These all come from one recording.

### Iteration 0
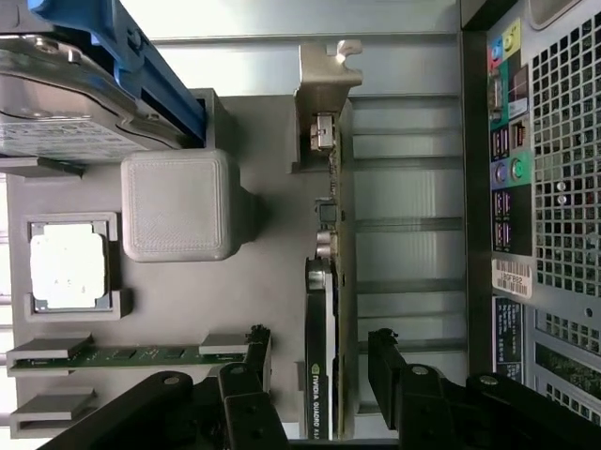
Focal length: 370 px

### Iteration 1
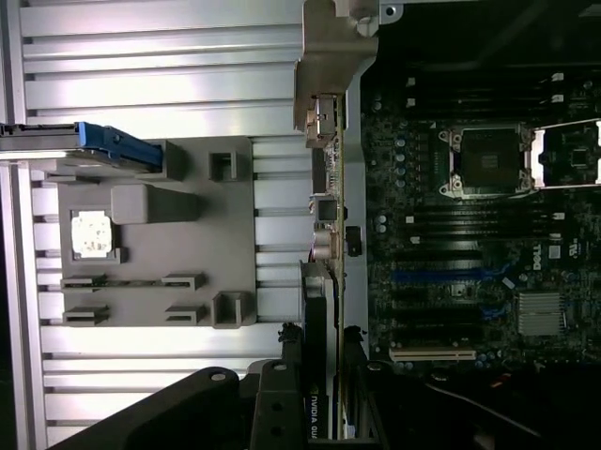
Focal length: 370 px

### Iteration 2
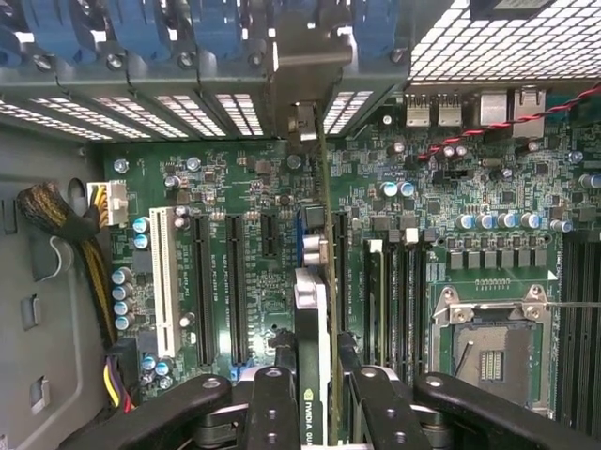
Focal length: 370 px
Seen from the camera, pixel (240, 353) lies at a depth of 22.2 cm.
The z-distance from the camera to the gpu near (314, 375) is 13.4 cm.
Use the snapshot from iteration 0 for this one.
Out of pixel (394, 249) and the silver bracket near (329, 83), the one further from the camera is pixel (394, 249).
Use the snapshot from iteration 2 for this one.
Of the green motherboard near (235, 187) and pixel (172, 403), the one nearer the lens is pixel (172, 403).
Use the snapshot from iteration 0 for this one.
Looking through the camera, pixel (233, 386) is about 9.7 cm away.
